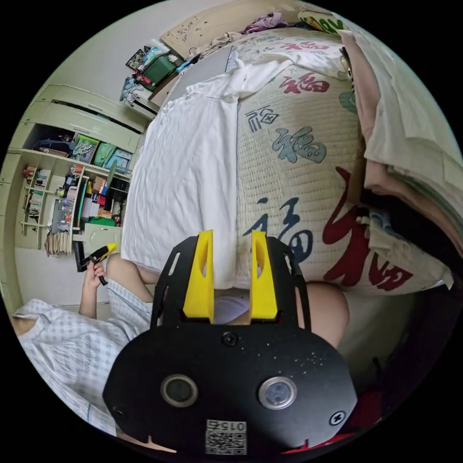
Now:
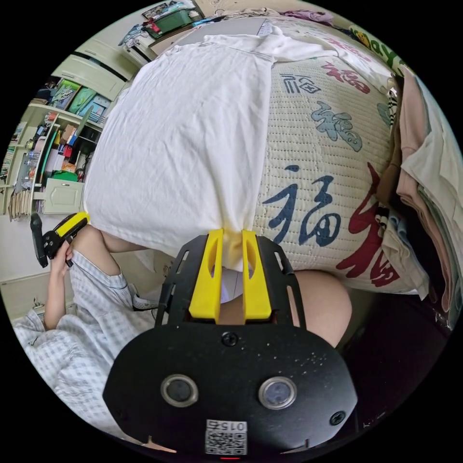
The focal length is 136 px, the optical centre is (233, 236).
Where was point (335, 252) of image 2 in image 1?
[315, 266]
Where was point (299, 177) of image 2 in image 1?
[268, 207]
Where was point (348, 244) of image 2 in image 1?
[326, 256]
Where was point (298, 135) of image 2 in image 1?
[264, 170]
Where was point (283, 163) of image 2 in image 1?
[255, 199]
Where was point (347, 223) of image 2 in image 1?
[320, 236]
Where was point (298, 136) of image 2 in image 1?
[264, 171]
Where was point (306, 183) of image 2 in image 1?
[275, 210]
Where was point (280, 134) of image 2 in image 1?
[250, 175]
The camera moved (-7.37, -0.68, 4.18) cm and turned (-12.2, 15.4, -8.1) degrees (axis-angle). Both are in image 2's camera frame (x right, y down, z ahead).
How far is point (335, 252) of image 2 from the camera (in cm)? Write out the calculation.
Match in image 1: (315, 266)
Lens distortion: too large to triangulate
Estimated depth: about 14.7 cm
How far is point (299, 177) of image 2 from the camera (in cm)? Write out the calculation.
Match in image 1: (268, 207)
Lens distortion: too large to triangulate
Estimated depth: about 15.0 cm
